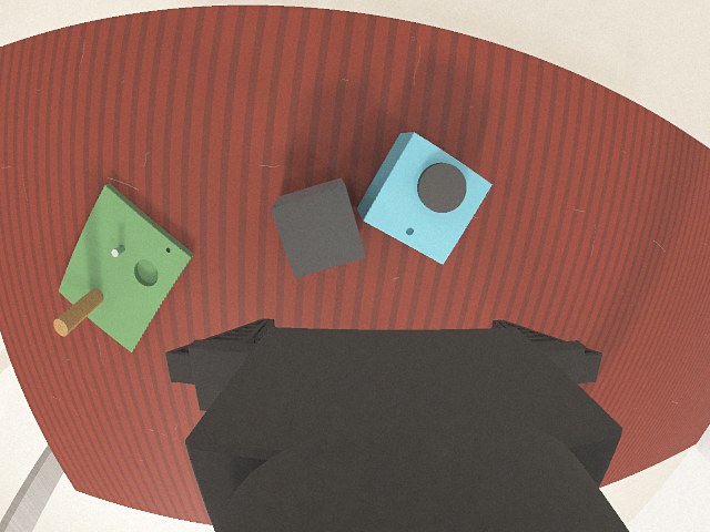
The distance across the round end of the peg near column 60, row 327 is 2 cm.
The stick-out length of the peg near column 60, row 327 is 7 cm.
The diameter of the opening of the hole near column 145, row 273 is 3 cm.
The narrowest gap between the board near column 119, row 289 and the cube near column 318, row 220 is 10 cm.
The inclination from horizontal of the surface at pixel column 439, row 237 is 0 deg.
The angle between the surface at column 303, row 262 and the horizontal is 0 deg.
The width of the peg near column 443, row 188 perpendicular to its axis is 4 cm.
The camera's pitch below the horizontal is 69 deg.
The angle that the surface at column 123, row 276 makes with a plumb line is 90 deg.
